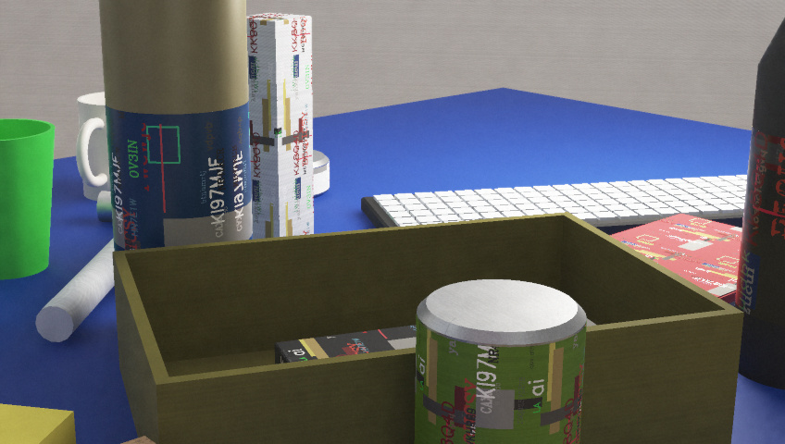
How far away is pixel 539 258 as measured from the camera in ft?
2.54

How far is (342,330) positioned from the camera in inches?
29.20

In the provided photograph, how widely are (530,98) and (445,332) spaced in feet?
3.84

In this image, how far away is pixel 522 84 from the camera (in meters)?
3.65

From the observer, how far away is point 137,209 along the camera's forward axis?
27.57 inches

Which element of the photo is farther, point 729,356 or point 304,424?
point 729,356

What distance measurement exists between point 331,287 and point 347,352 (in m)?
0.10

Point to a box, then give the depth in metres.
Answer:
(280, 124), 0.857 metres

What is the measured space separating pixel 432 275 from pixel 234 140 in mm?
156

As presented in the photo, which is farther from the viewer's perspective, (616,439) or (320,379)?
(616,439)

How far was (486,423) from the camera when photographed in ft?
1.58

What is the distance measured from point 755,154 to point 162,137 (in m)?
0.35

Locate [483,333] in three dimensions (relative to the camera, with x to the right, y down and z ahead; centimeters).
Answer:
(3.7, 4.6, 47.4)

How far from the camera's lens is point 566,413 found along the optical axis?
49.1 cm

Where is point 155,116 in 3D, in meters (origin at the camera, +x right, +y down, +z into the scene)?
(-0.140, -0.062, 0.680)

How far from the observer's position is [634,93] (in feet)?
11.87

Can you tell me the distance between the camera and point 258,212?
88.3cm

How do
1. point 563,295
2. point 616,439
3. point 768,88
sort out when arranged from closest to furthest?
point 563,295 < point 616,439 < point 768,88
